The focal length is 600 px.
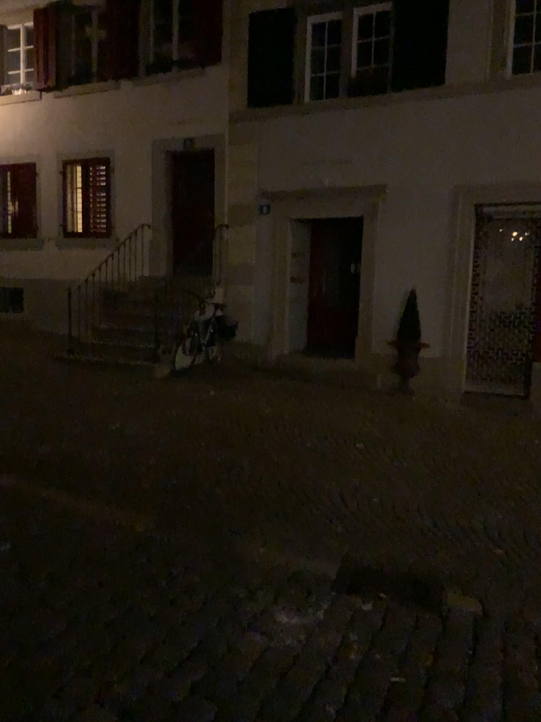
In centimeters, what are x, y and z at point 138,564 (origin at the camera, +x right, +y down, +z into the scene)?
(-67, 108, 307)

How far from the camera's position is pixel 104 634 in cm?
241

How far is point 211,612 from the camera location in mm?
2693

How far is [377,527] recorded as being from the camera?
393cm

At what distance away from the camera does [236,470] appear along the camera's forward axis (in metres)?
4.78

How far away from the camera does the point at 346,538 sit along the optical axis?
3.70m

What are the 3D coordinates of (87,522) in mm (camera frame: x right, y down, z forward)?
(-1078, 998, 3553)

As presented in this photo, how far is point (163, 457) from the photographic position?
4.96 metres

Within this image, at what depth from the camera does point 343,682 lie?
227 cm

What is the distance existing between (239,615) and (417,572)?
1.16 m

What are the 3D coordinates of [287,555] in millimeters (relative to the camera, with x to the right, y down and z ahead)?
(101, 1136, 3367)

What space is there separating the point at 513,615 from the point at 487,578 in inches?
15.2

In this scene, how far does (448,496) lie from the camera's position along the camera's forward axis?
4.60 m

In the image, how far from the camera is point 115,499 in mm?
3957

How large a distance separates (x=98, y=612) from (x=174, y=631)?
0.35 metres
